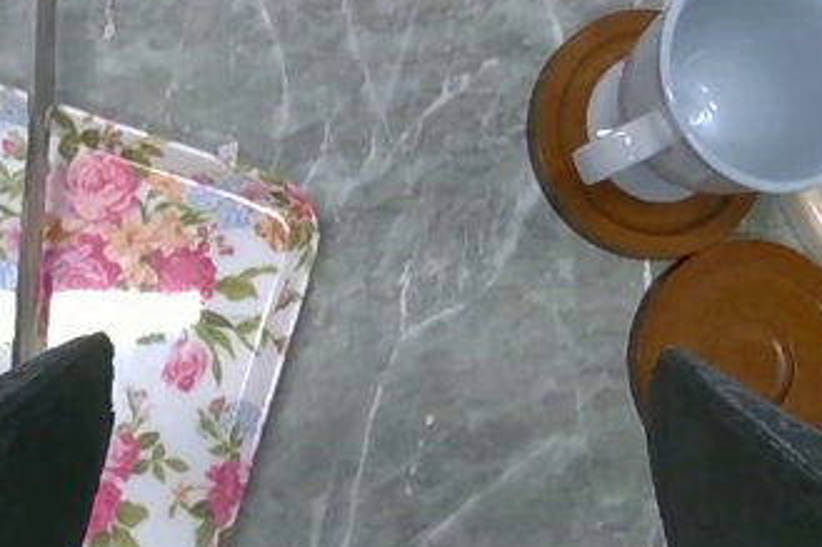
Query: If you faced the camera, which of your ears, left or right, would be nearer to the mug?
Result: left
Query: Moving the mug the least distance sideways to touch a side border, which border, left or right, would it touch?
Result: right
